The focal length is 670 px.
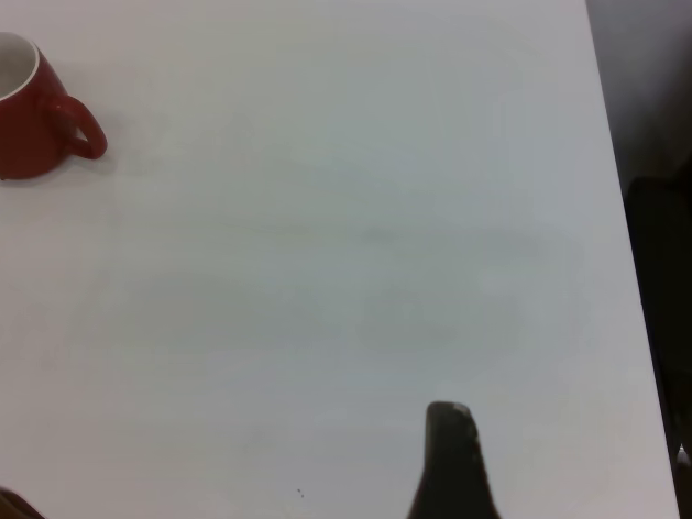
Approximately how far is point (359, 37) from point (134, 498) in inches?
17.68

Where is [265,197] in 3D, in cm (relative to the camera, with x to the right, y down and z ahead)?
(-6.6, -5.1, 55.2)

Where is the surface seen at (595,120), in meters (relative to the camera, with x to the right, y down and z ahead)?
(0.223, -0.124, 0.605)

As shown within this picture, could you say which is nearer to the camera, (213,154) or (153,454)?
(153,454)

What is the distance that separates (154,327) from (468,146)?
303mm

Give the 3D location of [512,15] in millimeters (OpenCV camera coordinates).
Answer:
(163, -240, 666)

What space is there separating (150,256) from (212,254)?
0.158 ft

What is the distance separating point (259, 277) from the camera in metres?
0.516

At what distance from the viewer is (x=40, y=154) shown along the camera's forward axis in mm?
532

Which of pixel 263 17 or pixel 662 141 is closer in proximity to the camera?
pixel 263 17

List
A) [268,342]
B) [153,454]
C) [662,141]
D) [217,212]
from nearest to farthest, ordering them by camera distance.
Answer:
[153,454] → [268,342] → [217,212] → [662,141]

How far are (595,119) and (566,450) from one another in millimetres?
303

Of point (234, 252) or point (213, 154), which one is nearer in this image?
point (234, 252)

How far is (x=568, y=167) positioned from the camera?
57.9 cm

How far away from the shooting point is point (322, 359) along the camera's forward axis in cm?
48.6

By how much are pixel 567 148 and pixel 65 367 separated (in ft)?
1.451

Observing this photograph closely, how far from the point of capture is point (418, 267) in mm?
526

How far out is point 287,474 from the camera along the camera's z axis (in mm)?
446

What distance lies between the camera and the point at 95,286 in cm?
50.7

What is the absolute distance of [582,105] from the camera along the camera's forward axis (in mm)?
613

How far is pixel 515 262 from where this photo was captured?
1.745ft

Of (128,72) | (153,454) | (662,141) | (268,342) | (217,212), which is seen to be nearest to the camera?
(153,454)

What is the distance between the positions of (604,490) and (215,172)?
380 millimetres
